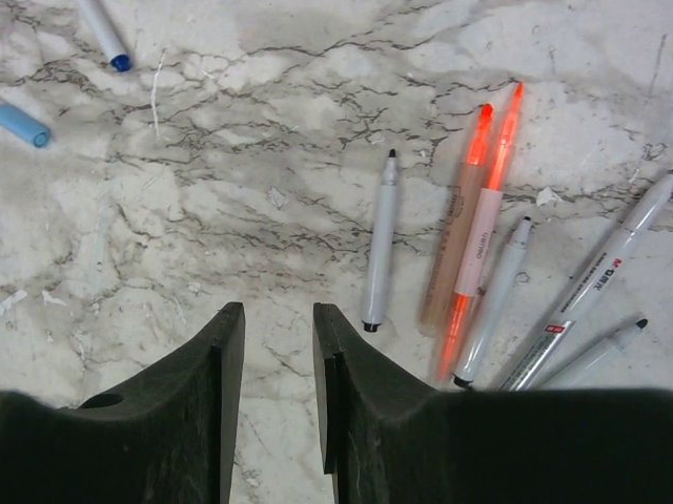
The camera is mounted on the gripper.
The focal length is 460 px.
For point (233, 264) versus point (519, 35), closer to the camera is point (519, 35).
Seen from the camera, point (362, 47) lies at a depth of 207 mm.
The estimated distance from point (529, 86) to point (178, 416) is 194 mm.
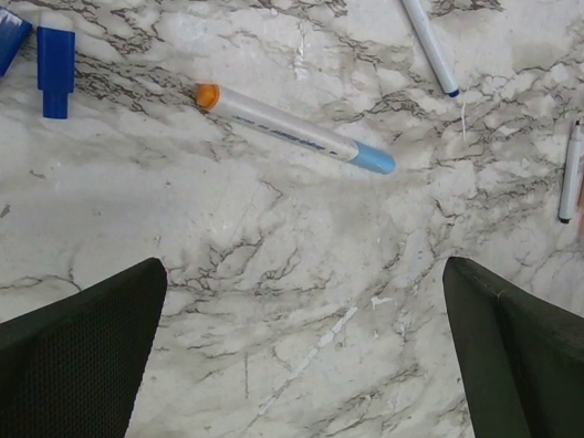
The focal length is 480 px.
For point (305, 337) versus point (220, 96), closer to the camera is point (220, 96).
Seen from the camera, point (459, 340) lies at a depth of 133 mm.
The estimated distance from point (305, 337) to point (341, 56) is 169 mm.
